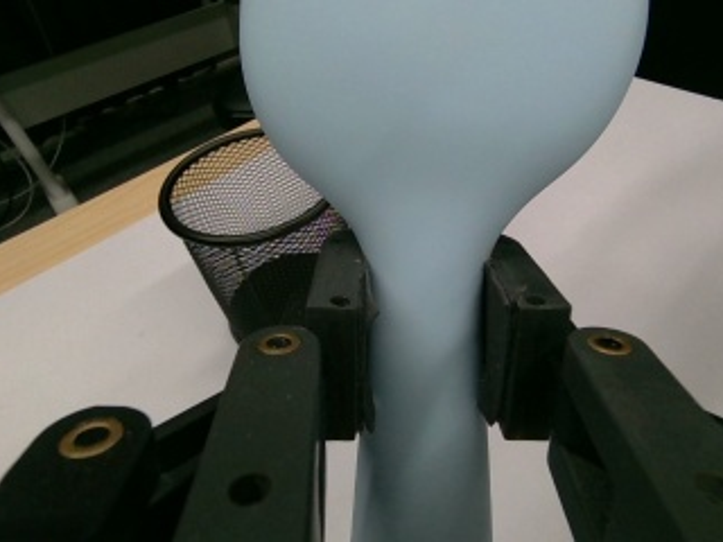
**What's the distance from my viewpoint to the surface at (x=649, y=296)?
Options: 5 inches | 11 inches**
11 inches

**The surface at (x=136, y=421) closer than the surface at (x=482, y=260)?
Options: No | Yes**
Yes

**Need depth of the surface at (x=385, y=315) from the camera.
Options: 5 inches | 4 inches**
4 inches

